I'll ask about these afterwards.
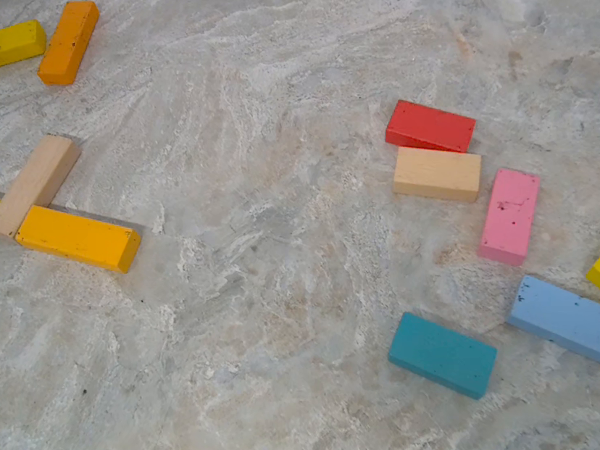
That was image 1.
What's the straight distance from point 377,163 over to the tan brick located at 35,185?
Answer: Approx. 26.7 centimetres
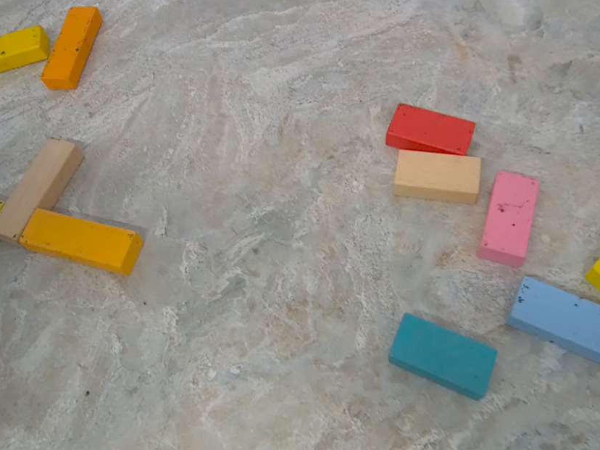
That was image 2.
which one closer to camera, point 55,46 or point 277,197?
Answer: Point 277,197
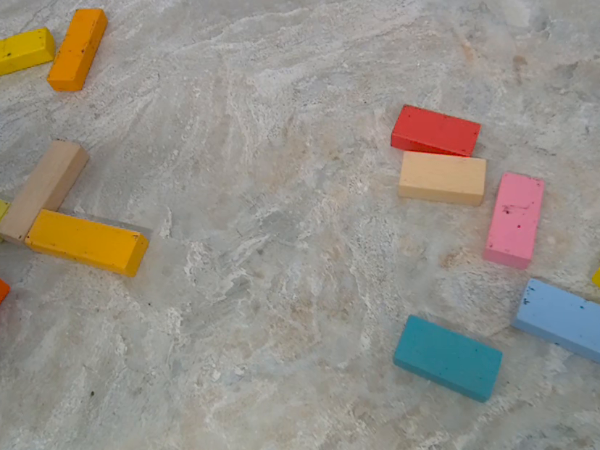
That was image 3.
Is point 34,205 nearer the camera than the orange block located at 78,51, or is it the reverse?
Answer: Point 34,205
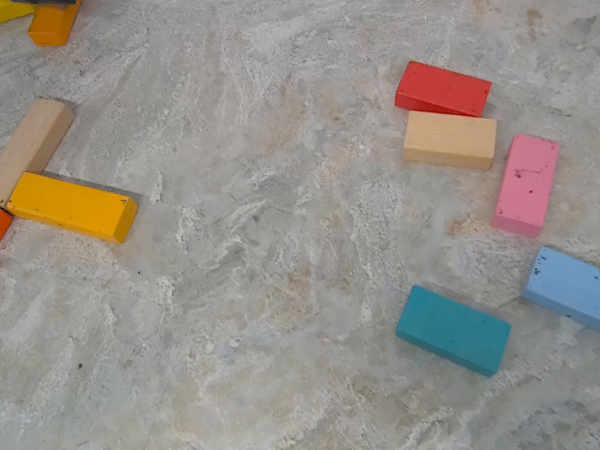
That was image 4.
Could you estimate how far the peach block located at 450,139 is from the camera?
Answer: Approx. 33.4 centimetres
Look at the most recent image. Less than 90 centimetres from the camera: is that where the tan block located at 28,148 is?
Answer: Yes
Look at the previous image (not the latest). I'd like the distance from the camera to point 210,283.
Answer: Approx. 35.4 centimetres
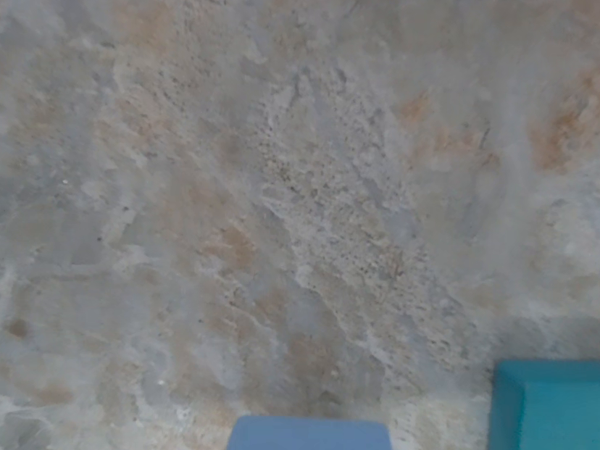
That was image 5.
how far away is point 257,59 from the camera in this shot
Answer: Approx. 11.2 centimetres
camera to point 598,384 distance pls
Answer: Approx. 10.6 centimetres
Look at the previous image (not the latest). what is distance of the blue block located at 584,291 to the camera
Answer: Approx. 27.7 centimetres
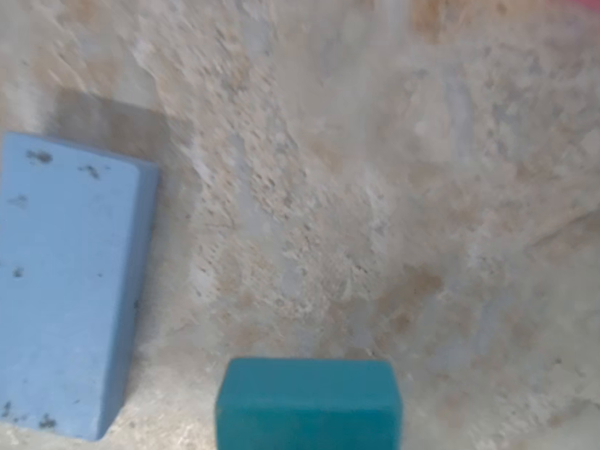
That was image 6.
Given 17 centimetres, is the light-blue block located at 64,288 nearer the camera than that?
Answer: Yes
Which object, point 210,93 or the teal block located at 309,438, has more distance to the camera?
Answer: Point 210,93
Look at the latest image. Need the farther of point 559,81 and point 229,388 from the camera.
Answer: Point 559,81
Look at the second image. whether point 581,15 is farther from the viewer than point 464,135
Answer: Yes
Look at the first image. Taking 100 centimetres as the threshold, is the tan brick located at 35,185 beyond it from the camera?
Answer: No
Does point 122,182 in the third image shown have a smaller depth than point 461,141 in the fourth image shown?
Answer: No
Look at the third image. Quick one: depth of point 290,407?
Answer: Approx. 30.3 centimetres
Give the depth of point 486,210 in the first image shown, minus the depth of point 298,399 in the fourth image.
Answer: 6.4 centimetres
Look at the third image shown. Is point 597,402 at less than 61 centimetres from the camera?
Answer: Yes
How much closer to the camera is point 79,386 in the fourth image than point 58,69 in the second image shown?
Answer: 15.5 centimetres
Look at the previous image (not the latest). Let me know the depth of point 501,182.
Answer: Approx. 11.5 centimetres
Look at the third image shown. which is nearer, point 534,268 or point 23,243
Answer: Point 534,268
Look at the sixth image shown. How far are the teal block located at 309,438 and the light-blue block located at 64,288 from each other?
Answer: Approx. 6.0 centimetres
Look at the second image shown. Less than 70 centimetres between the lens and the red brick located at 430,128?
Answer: Yes
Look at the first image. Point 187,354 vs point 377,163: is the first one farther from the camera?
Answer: No
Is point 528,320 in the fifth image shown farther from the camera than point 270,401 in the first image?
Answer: No
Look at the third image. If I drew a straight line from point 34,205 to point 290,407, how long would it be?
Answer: Approx. 25.2 centimetres
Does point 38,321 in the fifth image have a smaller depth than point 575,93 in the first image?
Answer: Yes
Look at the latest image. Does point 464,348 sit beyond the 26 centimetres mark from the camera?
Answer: No
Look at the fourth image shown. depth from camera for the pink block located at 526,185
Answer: Approx. 31.2 centimetres
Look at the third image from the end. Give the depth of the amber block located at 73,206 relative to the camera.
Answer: Approx. 34.9 centimetres
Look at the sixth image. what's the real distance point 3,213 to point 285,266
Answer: Approx. 5.9 centimetres
